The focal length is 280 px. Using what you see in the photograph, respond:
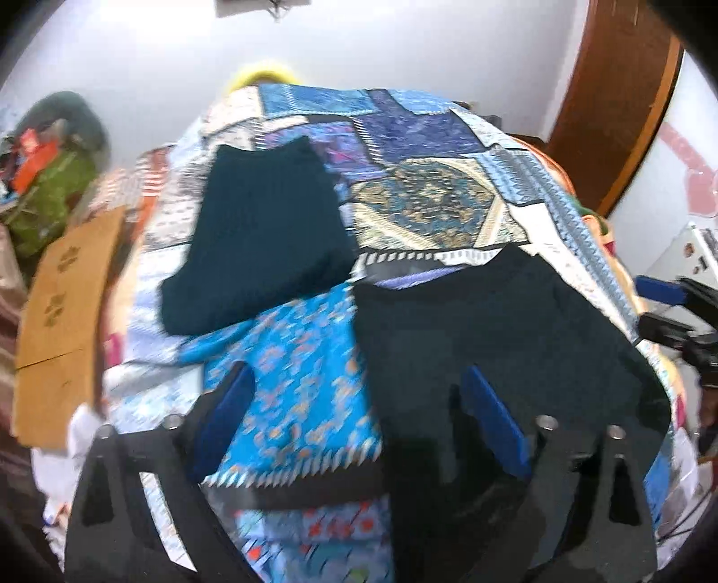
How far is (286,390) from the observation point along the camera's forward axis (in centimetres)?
23.9

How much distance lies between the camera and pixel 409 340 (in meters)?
0.18

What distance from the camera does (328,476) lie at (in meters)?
0.16

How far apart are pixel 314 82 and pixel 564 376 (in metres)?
1.46

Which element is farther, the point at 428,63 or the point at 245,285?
the point at 428,63

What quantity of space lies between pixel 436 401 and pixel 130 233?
71.5 cm

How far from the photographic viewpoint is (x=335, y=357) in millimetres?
211

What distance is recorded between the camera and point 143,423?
0.20 meters

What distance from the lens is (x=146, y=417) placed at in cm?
20.2

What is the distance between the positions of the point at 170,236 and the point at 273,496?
0.38 metres

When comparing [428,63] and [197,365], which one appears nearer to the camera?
[197,365]

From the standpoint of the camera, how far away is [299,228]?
1.013 feet

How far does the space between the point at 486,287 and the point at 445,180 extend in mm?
204

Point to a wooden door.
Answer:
(615, 103)

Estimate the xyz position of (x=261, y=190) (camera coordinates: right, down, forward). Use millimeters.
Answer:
(-146, -147, 374)

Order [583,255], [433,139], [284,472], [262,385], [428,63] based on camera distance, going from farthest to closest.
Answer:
[428,63] → [433,139] → [583,255] → [262,385] → [284,472]

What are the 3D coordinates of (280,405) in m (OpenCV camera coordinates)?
(-0.074, 0.108, 0.234)

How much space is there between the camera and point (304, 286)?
11.20 inches
